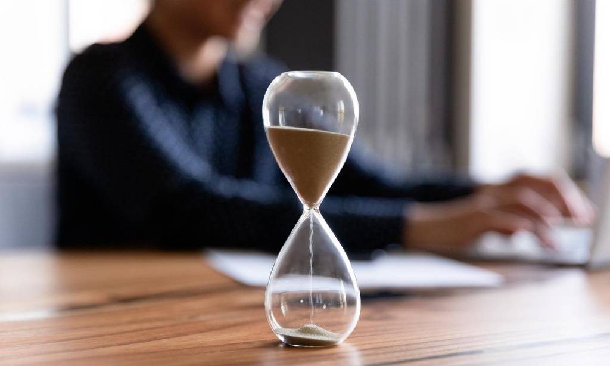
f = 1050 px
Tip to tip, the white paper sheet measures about 267 millimeters.
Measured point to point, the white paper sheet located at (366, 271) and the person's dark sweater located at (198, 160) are 414 millimeters apart.
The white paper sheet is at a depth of 943 millimeters.
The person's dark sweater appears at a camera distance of 1296 millimeters.
